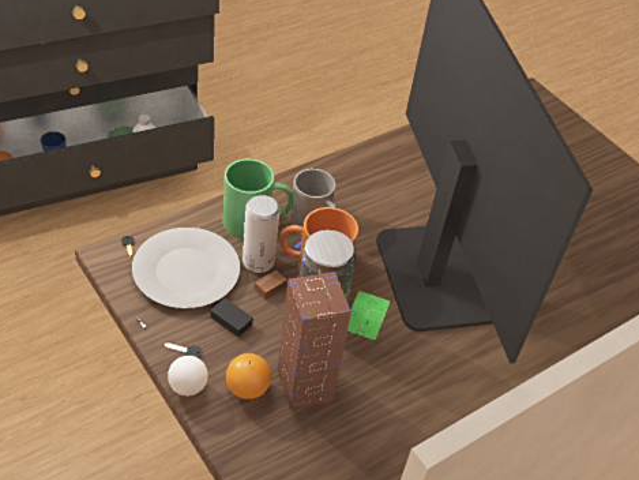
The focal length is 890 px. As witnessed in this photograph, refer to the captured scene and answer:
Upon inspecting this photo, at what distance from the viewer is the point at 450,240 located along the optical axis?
1.401m

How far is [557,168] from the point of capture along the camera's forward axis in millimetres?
1056

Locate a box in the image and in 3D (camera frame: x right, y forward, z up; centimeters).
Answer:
[312, 338], at (-0.9, 118.6, -13.1)

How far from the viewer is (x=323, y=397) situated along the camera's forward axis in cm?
130.5

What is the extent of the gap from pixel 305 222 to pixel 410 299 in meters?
0.213

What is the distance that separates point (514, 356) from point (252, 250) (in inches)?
17.72

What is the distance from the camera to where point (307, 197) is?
148.9cm

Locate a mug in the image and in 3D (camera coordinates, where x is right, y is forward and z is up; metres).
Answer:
(312, 187), at (-0.012, 1.564, 0.092)

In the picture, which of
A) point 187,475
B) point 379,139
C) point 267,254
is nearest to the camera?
point 267,254

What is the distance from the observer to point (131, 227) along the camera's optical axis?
2.586m

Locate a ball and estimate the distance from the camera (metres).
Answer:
[187, 375], 1.263 metres

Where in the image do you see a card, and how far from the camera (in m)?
[367, 315], 1.435 m

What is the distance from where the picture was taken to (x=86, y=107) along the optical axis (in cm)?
250.0

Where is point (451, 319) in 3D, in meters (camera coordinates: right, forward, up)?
(0.212, 1.436, -0.128)

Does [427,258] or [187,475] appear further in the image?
[187,475]

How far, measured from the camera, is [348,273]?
1324 millimetres

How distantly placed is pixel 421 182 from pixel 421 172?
0.087 feet

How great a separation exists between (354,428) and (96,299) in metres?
1.285

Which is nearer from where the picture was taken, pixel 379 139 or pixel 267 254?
pixel 267 254

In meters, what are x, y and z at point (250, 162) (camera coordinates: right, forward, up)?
(-0.117, 1.500, 0.129)

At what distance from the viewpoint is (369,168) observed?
1.677 meters
